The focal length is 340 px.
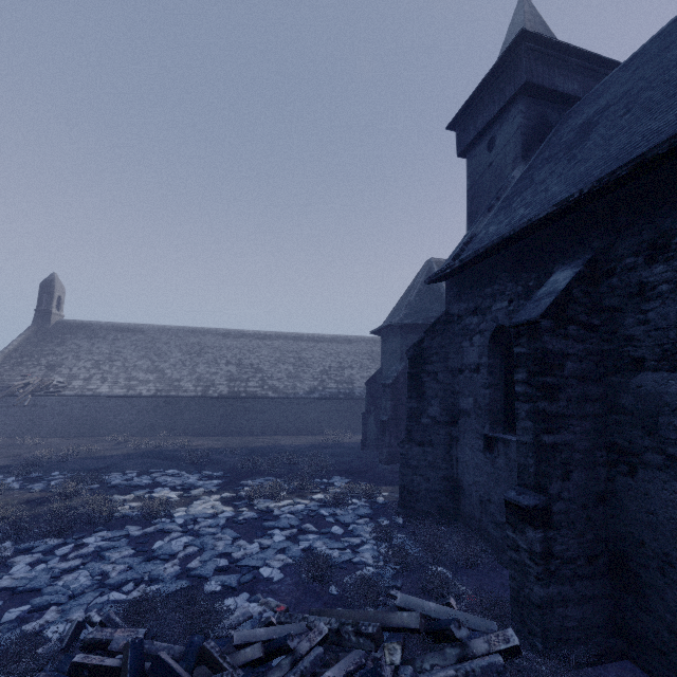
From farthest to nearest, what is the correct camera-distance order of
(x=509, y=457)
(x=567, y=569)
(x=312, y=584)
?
(x=509, y=457)
(x=312, y=584)
(x=567, y=569)

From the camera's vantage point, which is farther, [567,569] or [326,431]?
[326,431]

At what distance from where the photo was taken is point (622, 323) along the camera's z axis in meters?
5.34

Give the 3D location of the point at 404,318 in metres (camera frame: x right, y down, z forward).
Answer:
(3.57, -1.06, 18.30)

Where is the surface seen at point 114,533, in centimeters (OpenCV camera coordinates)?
(-566, 494, 857)

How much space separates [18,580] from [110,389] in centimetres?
2087

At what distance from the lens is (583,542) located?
5074 millimetres

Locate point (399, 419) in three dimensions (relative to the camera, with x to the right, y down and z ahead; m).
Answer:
(3.16, 4.21, 17.61)

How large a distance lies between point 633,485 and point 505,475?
2799mm

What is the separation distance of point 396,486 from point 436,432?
15.6 feet

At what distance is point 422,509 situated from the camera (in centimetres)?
972

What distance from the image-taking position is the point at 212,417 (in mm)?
25734

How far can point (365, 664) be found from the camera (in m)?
4.41

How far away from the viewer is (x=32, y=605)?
19.0ft

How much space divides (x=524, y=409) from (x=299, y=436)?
71.3 ft

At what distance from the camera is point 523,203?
340 inches

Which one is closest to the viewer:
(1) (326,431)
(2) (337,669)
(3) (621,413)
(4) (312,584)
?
(2) (337,669)

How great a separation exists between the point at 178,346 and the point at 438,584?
2870cm

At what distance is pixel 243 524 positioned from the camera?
31.2 feet

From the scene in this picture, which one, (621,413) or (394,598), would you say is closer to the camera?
(621,413)

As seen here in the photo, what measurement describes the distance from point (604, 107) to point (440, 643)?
1189cm

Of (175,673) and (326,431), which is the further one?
(326,431)

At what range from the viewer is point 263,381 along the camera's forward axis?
28.0 m
